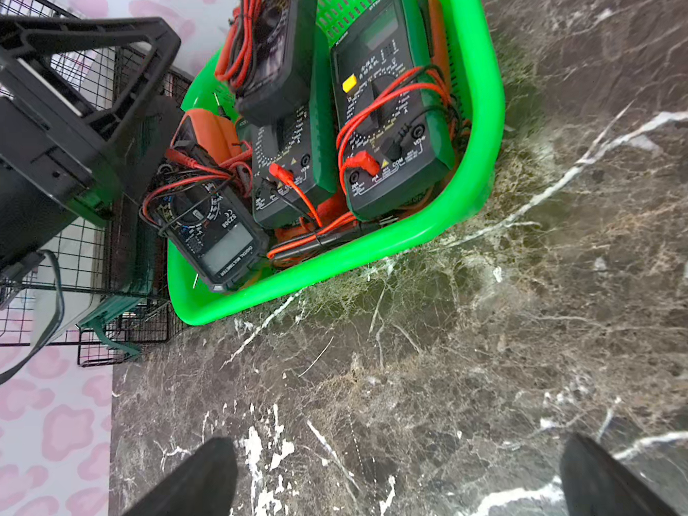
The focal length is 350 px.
**What is the Euclidean distance between pixel (381, 56) and pixel (544, 491)? (Unit: inches) Answer in JSON.**
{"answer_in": 12.1}

**What is the Euclidean distance between pixel (292, 432) and pixel (581, 475)? (Unit: inches) Answer in JSON.**
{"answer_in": 13.9}

**What is the Euclidean distance between pixel (95, 260) and pixel (329, 196)? (Unit: inches) Answer in JSON.**
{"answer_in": 10.0}

**How far away does pixel (157, 364) sit from the point where this was shot? (Unit: inches) Answer in JSON.**
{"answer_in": 25.3}

**Give me the depth of pixel (381, 56). (Unit: inches) Answer in JSON.**
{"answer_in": 10.2}

**Which is the more distant of pixel (544, 491) and pixel (292, 432)? Answer in JSON.**
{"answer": "pixel (292, 432)"}

